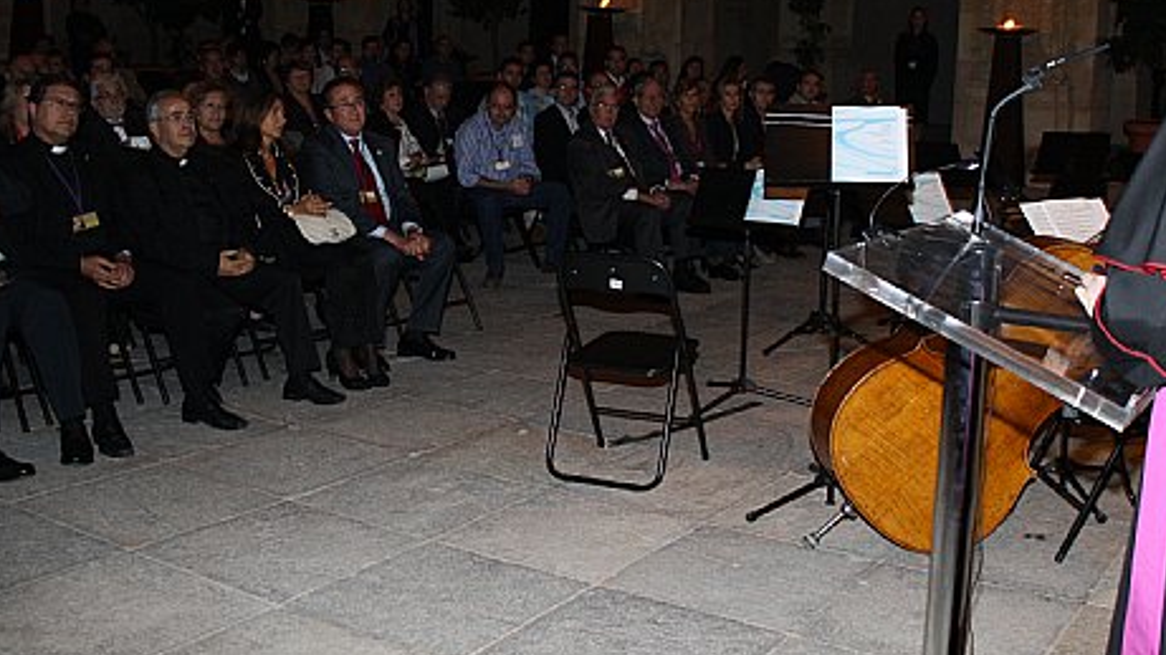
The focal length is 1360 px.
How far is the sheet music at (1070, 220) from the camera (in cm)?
507.0
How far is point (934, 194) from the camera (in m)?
5.68
